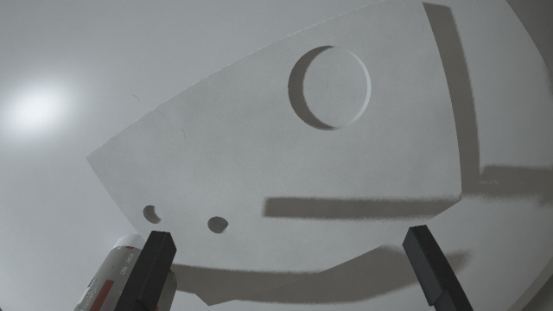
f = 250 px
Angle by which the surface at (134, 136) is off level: 0 degrees
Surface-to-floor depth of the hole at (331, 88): 0.005 m
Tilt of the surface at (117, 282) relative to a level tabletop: 90 degrees
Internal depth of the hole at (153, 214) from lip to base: 0.004 m
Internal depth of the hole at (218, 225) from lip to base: 0.009 m
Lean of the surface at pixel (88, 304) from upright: 0 degrees
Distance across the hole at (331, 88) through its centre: 0.041 m
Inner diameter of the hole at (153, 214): 0.014 m
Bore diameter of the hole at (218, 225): 0.013 m
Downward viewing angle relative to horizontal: 69 degrees
